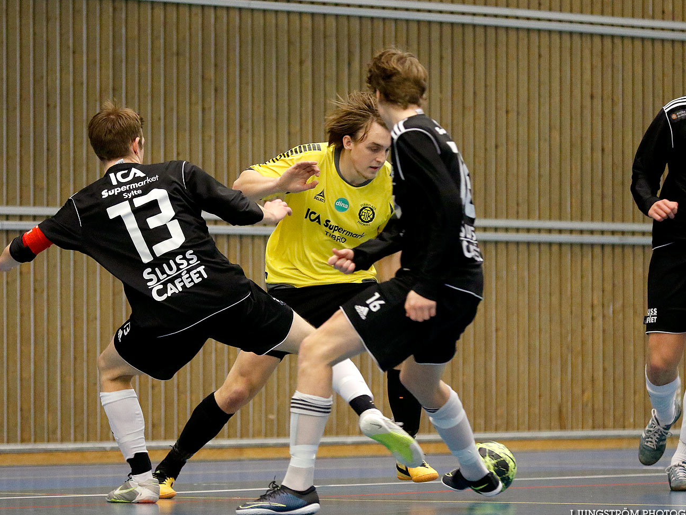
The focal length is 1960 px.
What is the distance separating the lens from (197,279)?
27.5 ft

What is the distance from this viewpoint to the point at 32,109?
16.3 m

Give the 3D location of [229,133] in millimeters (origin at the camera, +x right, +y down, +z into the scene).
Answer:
(-1003, -1098, 17352)

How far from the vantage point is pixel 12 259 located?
876 centimetres

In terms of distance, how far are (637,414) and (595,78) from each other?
3.32 meters

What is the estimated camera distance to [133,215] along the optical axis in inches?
331

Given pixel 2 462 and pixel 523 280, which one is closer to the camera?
pixel 2 462

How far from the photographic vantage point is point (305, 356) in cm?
735

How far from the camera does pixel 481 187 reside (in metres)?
18.6

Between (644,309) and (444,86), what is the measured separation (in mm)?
3035

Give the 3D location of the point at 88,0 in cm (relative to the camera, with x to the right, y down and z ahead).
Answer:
(-216, -219, 1667)

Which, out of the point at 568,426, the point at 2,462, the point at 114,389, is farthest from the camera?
the point at 568,426

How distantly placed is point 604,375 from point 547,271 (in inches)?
45.6

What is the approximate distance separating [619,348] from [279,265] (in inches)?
381

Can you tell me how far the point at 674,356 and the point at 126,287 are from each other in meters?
2.74

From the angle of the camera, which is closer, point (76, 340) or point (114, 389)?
point (114, 389)

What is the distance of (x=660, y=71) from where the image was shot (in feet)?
64.9

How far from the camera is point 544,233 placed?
19.0 meters

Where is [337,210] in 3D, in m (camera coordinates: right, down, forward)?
(-0.03, -0.24, 9.87)

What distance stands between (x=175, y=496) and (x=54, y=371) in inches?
274

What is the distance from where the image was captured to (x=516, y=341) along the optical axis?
1875cm

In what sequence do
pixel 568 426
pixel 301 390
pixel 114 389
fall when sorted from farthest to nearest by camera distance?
pixel 568 426 → pixel 114 389 → pixel 301 390

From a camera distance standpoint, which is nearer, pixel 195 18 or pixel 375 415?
pixel 375 415
